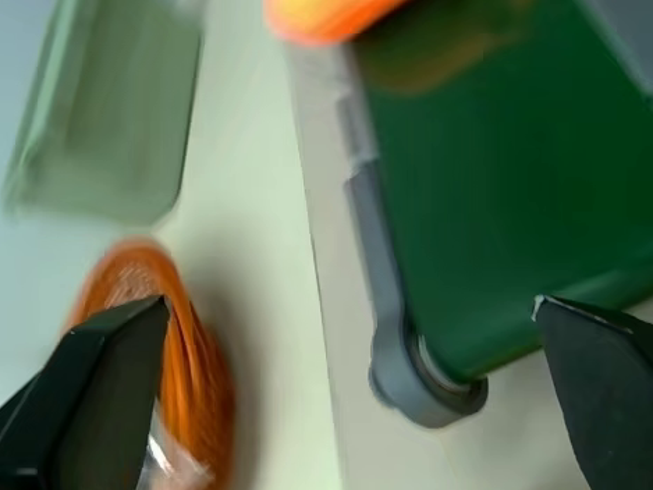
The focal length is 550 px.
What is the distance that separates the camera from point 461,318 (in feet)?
0.494

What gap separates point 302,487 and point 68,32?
17.76 inches

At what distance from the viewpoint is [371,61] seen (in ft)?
0.750

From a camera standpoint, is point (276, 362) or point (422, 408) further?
point (276, 362)

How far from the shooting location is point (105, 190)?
525mm

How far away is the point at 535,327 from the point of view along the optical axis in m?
0.136

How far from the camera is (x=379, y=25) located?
233mm

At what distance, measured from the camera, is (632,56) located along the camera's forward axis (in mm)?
133

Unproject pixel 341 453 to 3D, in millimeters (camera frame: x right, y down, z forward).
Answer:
(7, 99, 256)

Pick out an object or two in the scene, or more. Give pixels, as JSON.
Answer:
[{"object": "belt", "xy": [515, 195]}]

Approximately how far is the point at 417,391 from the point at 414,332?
0.018 meters

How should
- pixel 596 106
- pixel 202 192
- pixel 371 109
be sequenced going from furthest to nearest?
pixel 202 192 > pixel 371 109 > pixel 596 106

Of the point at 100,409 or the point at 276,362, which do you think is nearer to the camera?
the point at 100,409

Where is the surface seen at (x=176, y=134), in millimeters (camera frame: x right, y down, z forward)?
(-155, -114, 568)

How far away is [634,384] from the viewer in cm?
7.4

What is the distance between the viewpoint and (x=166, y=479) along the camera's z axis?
10.41 inches

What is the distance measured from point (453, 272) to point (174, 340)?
0.198m

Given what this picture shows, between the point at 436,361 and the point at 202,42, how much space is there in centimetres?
57.1
